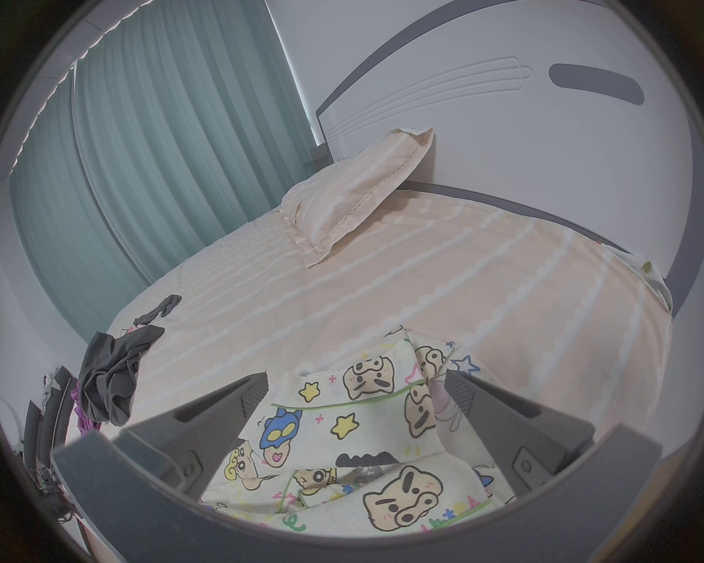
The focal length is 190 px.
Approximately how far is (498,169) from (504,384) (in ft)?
1.267

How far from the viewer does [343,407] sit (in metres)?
0.146

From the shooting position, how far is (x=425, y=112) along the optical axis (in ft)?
1.170

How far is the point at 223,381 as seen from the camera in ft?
0.719

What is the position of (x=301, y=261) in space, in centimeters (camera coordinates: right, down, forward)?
(-10.9, -4.3, 40.4)

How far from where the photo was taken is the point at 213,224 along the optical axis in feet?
3.972

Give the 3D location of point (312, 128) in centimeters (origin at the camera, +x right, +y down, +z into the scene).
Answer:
(-28.2, -111.6, 113.8)

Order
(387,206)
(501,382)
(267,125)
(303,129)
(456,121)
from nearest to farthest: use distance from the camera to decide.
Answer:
(501,382), (456,121), (387,206), (267,125), (303,129)

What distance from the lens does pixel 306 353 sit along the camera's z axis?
22.3 centimetres

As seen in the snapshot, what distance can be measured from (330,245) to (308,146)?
1334 mm

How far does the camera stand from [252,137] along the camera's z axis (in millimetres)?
1049

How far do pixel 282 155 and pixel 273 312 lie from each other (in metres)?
1.416

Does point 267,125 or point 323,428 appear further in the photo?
point 267,125

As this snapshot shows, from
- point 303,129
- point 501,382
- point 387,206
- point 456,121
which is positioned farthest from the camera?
point 303,129

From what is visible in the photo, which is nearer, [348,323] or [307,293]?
[348,323]

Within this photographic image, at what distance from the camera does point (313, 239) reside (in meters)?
0.421

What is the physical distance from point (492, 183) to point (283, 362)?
50.1 centimetres

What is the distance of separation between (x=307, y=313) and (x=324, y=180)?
49.9cm

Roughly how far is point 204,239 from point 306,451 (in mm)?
1634

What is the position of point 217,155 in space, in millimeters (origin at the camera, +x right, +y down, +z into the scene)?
(-932, -872, 993)

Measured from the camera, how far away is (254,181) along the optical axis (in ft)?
3.936

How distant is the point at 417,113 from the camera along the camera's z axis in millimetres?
379

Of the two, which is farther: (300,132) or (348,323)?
(300,132)
